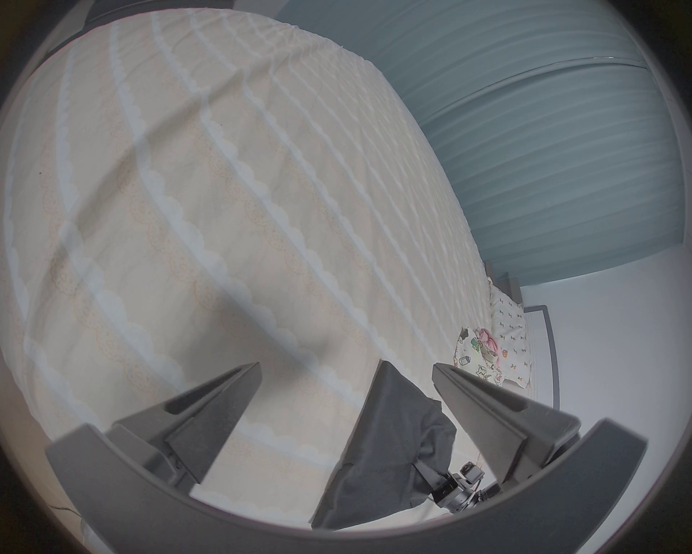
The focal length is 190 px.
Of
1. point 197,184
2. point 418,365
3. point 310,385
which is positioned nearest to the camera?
point 197,184

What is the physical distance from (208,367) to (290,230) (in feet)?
0.45

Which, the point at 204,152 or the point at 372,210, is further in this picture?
the point at 372,210

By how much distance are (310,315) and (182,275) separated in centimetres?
11.4

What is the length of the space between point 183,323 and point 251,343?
0.05m

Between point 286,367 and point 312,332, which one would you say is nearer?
point 286,367

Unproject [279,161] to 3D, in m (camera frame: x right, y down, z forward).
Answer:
(-0.073, -0.127, 0.180)

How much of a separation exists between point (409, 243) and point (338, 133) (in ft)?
0.77

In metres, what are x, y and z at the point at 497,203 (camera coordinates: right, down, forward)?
(1.136, -0.549, 1.103)

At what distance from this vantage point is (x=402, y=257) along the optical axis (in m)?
0.32

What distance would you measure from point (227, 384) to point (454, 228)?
832 mm

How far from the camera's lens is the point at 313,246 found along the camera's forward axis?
0.19 meters

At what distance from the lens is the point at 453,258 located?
0.57m

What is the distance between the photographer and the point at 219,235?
5.10 inches

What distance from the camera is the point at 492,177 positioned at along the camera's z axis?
101.4cm

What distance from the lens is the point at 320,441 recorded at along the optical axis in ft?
0.49

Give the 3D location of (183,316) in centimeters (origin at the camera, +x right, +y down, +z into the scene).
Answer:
(-11.2, 2.7, 10.2)

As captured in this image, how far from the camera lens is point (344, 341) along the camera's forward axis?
0.20 m

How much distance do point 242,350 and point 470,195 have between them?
63.53 inches

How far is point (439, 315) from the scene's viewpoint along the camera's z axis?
39.1 centimetres

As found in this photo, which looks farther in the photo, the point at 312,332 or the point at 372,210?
the point at 372,210

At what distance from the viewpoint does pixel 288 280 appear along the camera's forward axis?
0.17m

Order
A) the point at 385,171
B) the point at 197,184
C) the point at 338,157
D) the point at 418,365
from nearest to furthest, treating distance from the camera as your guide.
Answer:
the point at 197,184 < the point at 338,157 < the point at 418,365 < the point at 385,171
